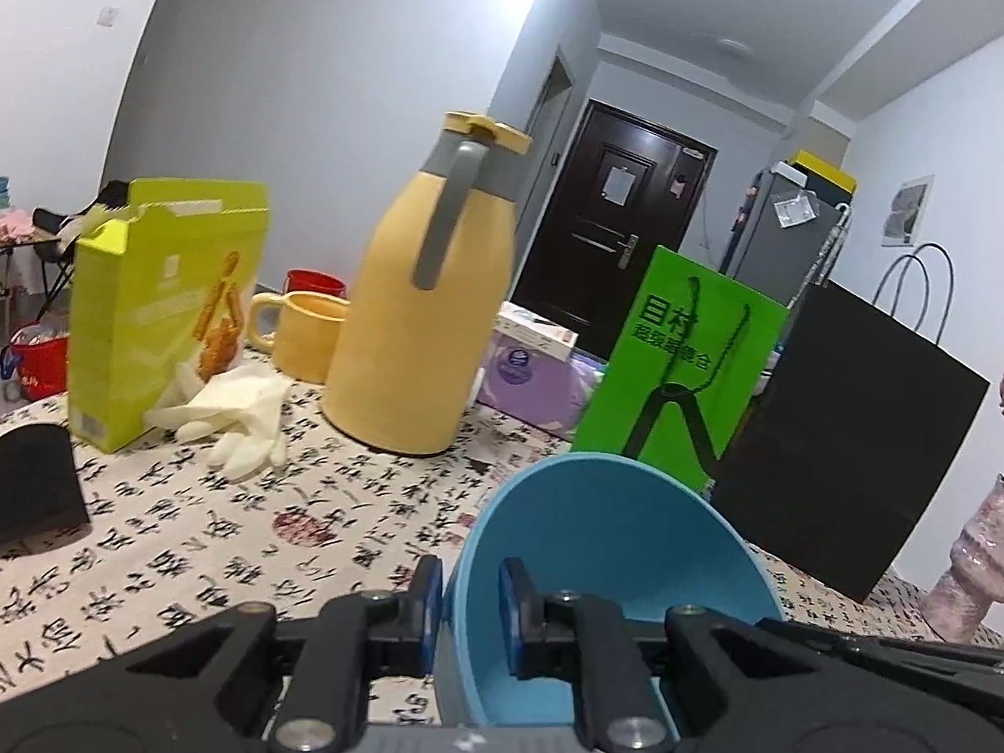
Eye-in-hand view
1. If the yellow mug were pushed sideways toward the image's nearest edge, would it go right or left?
left
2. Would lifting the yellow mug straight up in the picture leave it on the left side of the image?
yes
